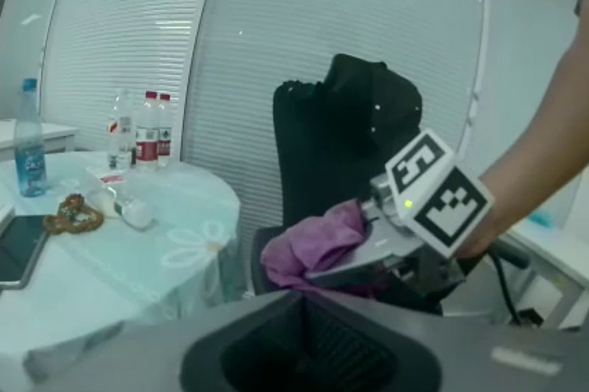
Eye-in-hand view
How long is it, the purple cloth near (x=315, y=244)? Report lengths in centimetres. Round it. Approximately 12 cm.
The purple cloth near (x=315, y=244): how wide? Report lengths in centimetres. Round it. 6 cm
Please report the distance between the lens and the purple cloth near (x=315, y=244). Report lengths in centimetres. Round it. About 21 cm from the camera.
